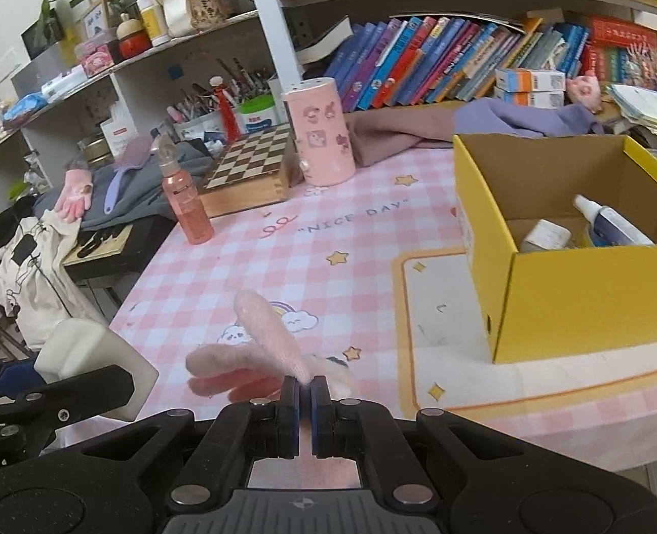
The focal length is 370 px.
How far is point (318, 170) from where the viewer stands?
0.590 meters

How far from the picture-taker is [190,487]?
53 millimetres

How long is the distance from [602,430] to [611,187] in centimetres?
31.7

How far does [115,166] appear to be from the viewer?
72.3 centimetres

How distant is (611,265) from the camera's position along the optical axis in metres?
0.213

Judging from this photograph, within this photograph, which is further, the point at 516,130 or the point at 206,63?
the point at 206,63

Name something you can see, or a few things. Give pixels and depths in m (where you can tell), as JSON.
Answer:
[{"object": "white-and-blue bottle", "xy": [610, 221], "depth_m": 0.298}, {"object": "pink glove", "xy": [258, 348]}, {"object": "yellow box", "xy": [592, 292], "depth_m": 0.231}, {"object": "small white jar", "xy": [547, 234], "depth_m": 0.366}, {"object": "desk", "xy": [364, 241], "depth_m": 0.468}]

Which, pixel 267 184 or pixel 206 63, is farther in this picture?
pixel 206 63

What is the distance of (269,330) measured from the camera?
149 millimetres

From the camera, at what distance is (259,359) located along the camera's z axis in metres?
0.148

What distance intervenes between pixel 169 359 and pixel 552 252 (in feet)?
1.217

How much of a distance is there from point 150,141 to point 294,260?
21.63 inches

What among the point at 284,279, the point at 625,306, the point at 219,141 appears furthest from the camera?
the point at 219,141

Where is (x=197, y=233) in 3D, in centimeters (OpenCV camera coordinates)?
(-19.4, -5.1, 53.9)

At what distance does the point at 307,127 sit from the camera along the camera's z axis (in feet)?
1.786

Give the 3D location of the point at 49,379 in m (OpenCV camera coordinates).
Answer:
(-0.133, 0.052, 0.139)

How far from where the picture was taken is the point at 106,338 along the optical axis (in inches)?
5.60

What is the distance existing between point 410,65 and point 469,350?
0.625 meters
